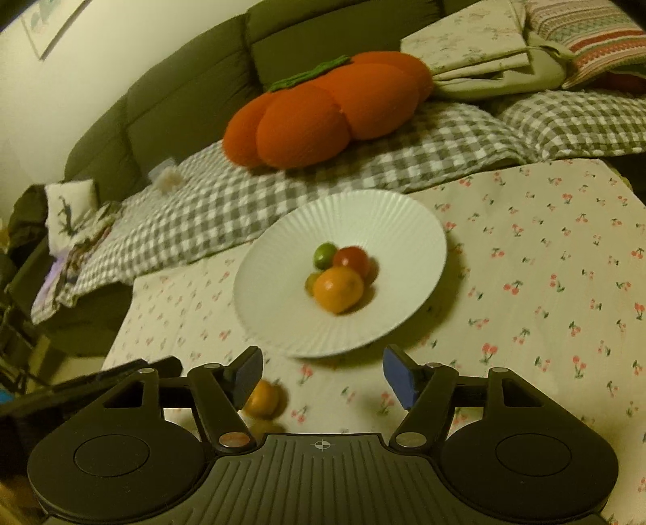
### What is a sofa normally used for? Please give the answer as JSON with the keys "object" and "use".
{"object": "sofa", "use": "sitting or lounging on"}

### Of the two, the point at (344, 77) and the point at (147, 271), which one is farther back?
point at (147, 271)

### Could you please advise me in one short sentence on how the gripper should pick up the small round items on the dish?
Grasp them one at a time with a gentle grip so they don't get squashed or roll away.

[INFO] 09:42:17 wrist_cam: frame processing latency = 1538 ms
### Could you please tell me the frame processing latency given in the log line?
1538 ms

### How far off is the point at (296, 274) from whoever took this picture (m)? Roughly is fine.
0.33

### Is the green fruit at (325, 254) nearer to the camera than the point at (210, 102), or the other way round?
green fruit at (325, 254)

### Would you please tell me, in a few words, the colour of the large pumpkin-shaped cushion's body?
Reddish orange

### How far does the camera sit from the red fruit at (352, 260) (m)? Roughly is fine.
0.28

